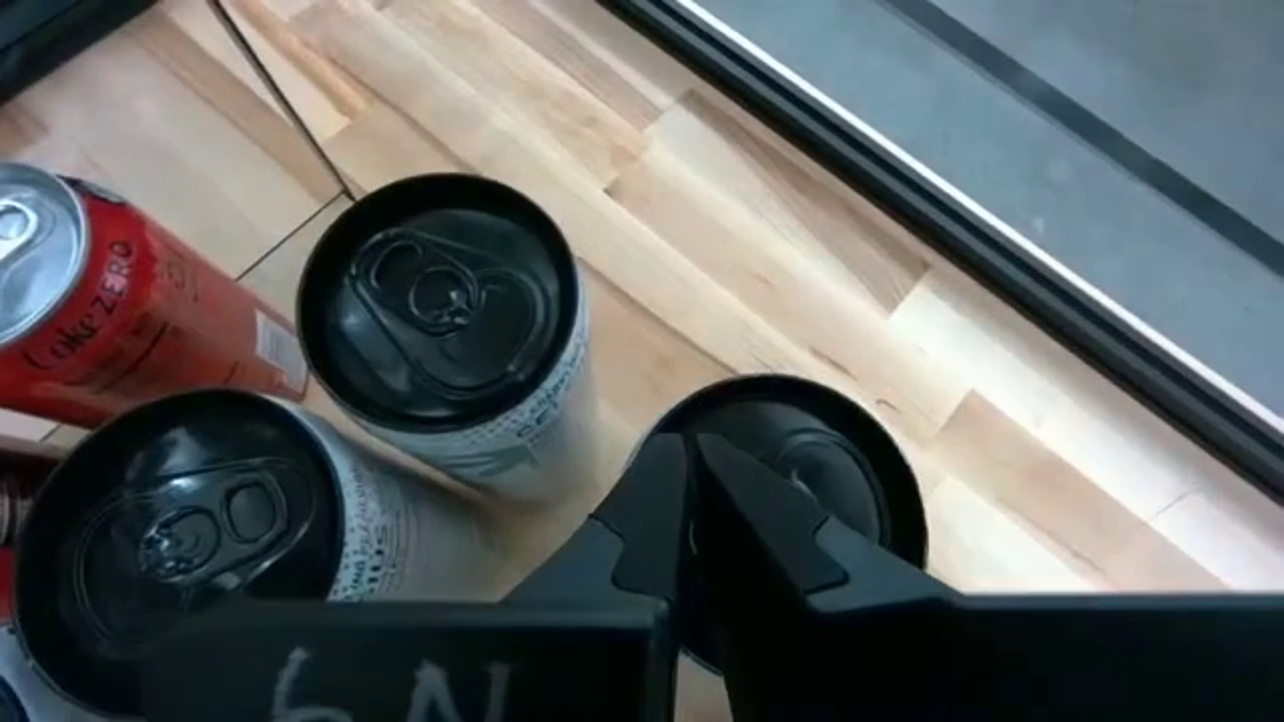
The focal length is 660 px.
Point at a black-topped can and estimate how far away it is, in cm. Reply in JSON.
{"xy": [787, 420], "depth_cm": 12.1}
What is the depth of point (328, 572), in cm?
11.0
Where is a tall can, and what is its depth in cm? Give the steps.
Pixel: (444, 307)
Edge pixels: (306, 353), (586, 328)
Size in pixels = sqrt((586 - 306)**2 + (353 - 328)**2) = 281 px
Physical size ~ 5.3 cm
Distance from the camera = focal length * physical size / size in pixels = 660 * 5.3 / 281 = 12.4 cm
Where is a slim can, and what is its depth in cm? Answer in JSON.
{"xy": [215, 504], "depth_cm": 11.2}
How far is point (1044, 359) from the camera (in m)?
0.338
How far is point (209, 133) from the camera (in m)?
0.365
